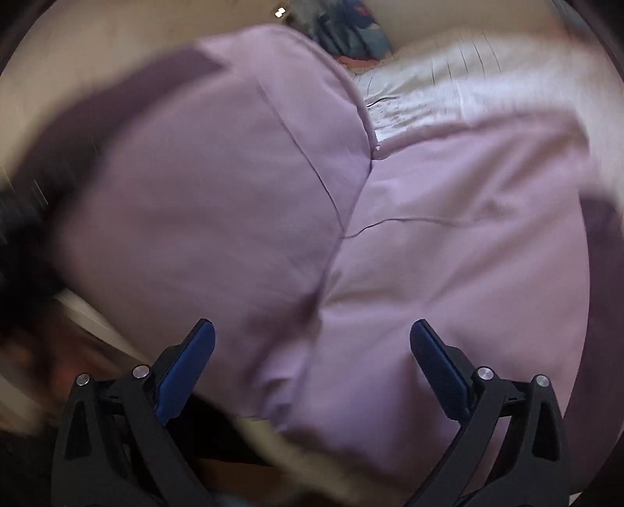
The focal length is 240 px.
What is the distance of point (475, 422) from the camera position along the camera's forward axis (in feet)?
0.141

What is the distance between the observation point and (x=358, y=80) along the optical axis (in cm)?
70.4

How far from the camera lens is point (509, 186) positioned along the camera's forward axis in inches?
5.34

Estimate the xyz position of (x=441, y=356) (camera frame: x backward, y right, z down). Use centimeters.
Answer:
(-7.9, 5.2, 4.0)

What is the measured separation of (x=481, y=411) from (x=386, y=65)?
1.036 metres

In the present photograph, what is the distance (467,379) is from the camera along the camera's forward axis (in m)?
0.063

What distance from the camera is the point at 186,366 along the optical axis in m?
0.079

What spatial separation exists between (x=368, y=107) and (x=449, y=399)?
2.489 ft

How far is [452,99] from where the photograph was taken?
0.402 meters

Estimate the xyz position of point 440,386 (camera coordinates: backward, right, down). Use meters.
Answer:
(-0.076, 0.053, 0.053)

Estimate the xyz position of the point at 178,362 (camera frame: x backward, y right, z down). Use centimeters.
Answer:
(-7.4, -4.9, 4.0)

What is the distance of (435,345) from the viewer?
0.086m

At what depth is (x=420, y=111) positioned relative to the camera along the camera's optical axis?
17.86 inches

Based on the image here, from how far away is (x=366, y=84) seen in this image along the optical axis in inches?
26.16
